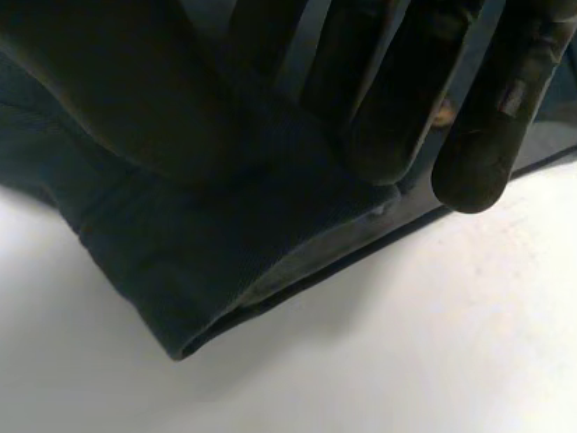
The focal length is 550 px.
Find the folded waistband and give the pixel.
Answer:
[208,271]

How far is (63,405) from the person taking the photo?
0.130 metres

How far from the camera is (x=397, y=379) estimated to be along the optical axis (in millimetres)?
166

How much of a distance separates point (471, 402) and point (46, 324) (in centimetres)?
12.6

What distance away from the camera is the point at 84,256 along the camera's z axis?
0.147m

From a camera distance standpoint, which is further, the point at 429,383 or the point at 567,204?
the point at 567,204

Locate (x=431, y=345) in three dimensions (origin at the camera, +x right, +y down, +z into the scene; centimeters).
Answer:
(4.6, 4.1, 17.6)

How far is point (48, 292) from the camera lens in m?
0.138

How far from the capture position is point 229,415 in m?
0.143

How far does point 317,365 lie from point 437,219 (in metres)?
0.075

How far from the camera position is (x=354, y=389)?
0.159 metres

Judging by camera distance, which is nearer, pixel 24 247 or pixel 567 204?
pixel 24 247

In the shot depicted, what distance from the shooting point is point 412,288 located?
0.184 meters

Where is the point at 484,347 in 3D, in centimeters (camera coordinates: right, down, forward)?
(6.6, 4.4, 18.5)

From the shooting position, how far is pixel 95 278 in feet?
0.475

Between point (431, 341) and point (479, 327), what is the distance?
2.2cm

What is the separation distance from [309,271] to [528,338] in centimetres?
8.6
